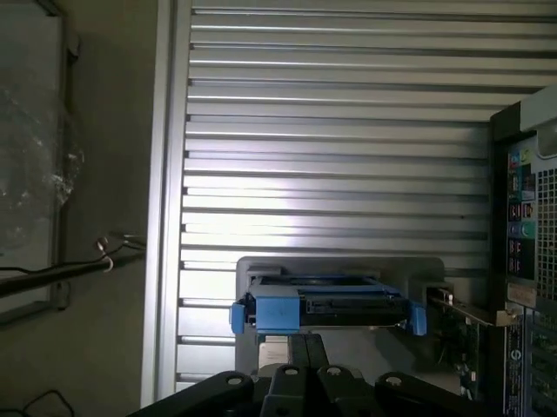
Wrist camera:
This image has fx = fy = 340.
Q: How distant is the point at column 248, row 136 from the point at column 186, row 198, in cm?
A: About 9.4 centimeters.
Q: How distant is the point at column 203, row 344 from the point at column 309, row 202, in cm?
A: About 18.8 centimeters.
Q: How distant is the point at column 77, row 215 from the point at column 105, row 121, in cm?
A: About 35.1 centimeters.
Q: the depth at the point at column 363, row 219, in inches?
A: About 14.2 inches.
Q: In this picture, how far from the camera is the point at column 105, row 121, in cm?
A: About 121.3 centimeters.
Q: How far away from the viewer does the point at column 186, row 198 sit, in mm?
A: About 369 millimeters.
